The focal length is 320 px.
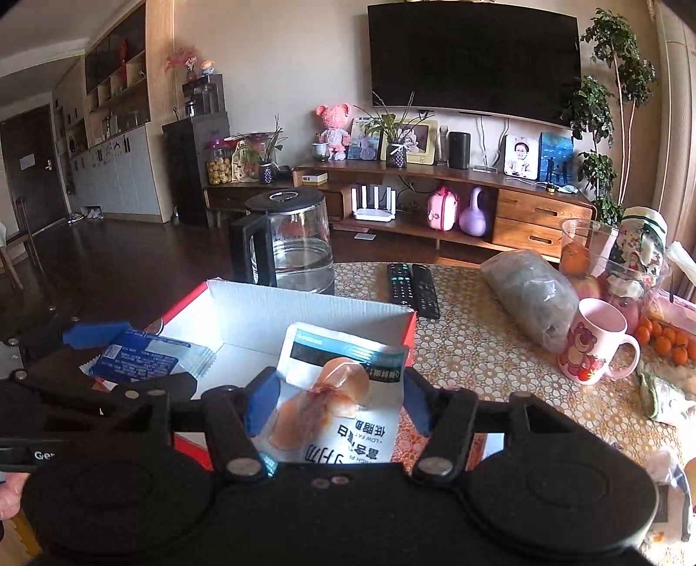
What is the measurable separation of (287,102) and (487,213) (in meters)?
1.51

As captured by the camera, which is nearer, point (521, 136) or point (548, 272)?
point (548, 272)

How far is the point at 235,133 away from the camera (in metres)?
2.25

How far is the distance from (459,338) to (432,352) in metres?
0.05

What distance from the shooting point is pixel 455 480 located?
0.05 metres

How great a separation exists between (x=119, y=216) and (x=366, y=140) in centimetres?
298.3

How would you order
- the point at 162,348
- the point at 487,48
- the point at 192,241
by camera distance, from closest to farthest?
the point at 162,348, the point at 487,48, the point at 192,241

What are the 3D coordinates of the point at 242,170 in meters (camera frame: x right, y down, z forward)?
(-0.719, -0.920, 2.149)

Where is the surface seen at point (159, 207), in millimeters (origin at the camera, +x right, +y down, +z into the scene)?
(-1698, -839, 2600)

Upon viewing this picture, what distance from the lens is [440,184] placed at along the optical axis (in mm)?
1645

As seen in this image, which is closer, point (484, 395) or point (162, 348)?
point (162, 348)

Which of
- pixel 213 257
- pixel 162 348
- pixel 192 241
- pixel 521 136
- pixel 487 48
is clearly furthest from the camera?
pixel 192 241

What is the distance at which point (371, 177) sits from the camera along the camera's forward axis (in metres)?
1.81

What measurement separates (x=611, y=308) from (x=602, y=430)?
170 millimetres

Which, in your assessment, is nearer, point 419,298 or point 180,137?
point 419,298

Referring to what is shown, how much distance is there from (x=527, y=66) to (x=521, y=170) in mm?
605

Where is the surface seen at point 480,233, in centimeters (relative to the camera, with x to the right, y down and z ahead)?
(71.7, -33.4, 155.2)

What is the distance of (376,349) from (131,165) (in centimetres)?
341.8

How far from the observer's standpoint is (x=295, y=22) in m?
1.57

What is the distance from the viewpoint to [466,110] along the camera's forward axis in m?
1.46

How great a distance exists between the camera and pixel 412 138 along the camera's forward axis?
5.603ft

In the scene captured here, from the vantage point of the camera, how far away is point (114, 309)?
1.54 metres

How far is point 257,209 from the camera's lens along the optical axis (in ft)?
1.47
